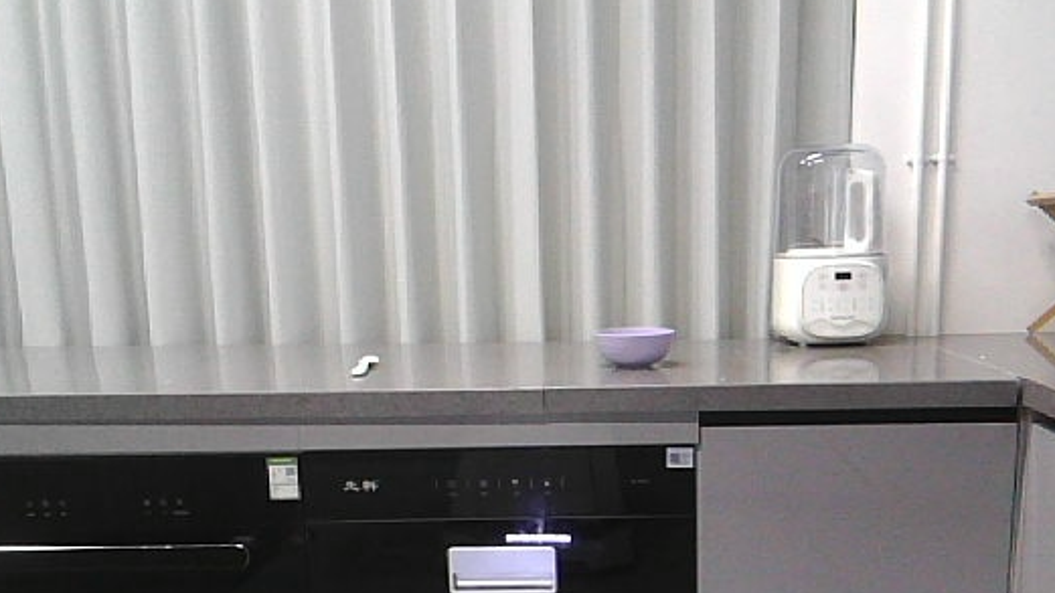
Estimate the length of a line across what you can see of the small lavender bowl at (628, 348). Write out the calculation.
Actual size ≈ 11.7 cm
Edge pixels: (598, 348), (671, 348)
Apparent size = 671 - 598 = 73 px
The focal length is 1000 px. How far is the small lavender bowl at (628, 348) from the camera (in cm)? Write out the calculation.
Depth = focal length * actual size / apparent size = 1000 * 11.7 / 73 = 160.3 cm
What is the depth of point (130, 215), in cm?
209.8
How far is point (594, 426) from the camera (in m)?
1.47
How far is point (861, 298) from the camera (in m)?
1.83
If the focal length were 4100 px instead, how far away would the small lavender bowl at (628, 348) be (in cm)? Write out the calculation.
Depth = focal length * actual size / apparent size = 4100 * 11.7 / 73 = 657.1 cm
